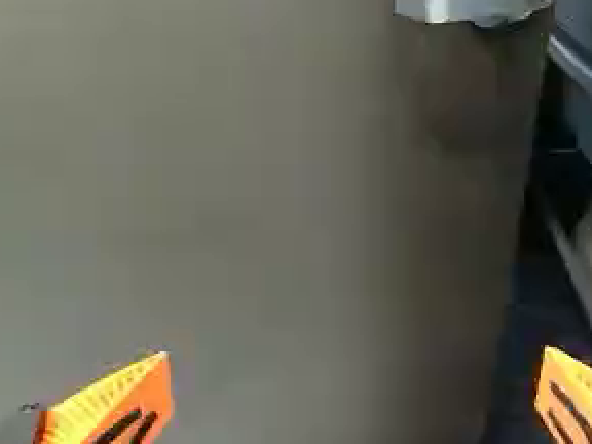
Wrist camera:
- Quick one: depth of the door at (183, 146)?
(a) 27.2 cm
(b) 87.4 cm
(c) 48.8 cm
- (c) 48.8 cm
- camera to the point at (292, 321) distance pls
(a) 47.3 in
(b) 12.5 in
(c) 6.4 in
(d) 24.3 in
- (d) 24.3 in
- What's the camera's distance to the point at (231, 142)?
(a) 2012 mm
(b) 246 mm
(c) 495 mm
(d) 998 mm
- (c) 495 mm
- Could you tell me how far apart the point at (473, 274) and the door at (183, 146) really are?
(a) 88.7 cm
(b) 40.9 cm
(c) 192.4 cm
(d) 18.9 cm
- (b) 40.9 cm
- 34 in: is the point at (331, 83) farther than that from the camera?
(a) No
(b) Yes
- (a) No
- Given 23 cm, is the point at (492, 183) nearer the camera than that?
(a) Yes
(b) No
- (b) No
